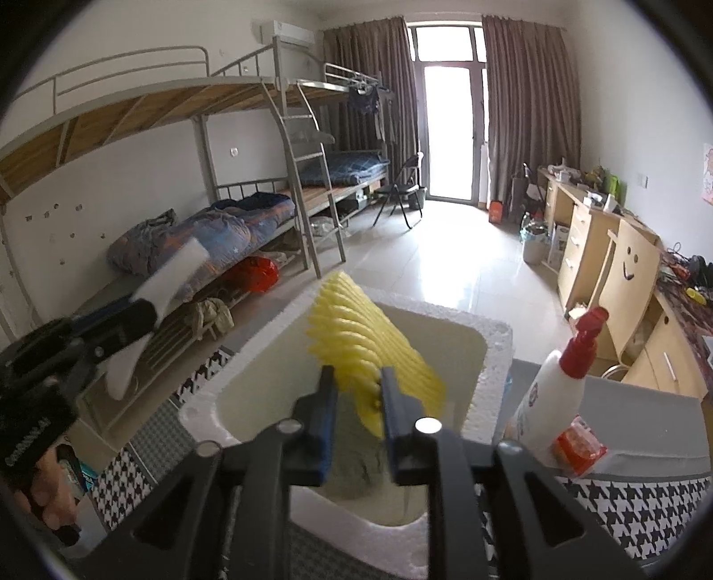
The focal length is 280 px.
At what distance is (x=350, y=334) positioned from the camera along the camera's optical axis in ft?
0.402

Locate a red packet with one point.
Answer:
(579,446)

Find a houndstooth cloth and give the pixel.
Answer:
(642, 509)

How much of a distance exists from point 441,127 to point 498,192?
1131 millimetres

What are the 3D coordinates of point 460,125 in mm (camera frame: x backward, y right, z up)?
(-2783, 1331, 2304)

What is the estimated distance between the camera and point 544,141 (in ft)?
7.408

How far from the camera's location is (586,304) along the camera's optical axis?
1.290 m

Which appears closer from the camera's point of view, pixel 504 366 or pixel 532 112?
pixel 504 366

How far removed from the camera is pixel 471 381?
186 millimetres

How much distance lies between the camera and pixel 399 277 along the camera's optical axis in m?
1.996

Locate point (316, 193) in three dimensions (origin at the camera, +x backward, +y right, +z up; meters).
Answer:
(-2.245, -0.354, 0.970)

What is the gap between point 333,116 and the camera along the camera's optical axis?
3202 millimetres

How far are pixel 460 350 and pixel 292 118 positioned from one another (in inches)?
72.23

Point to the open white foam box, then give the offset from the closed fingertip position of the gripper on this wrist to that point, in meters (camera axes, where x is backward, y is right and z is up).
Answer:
(495,344), offset (-0.038, 0.093, 0.010)

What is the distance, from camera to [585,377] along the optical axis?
0.146 m

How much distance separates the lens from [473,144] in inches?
112.17

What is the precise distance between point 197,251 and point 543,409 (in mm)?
255

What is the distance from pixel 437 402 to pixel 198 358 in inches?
62.91

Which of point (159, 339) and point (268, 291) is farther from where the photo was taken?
point (268, 291)

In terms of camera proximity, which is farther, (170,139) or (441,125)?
(441,125)
